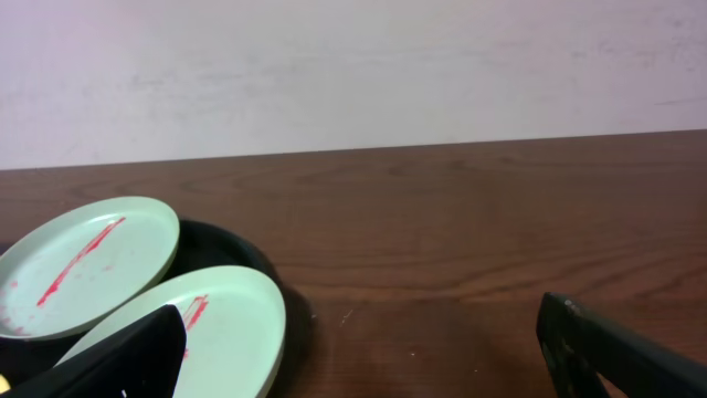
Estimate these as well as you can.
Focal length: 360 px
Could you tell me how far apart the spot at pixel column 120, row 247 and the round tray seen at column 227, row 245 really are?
4.5 inches
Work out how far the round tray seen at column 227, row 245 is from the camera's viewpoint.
15.5 inches
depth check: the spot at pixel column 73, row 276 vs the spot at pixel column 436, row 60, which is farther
the spot at pixel column 436, row 60
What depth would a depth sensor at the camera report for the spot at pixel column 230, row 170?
23.3 inches
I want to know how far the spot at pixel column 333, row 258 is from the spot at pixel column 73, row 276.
10.4 inches
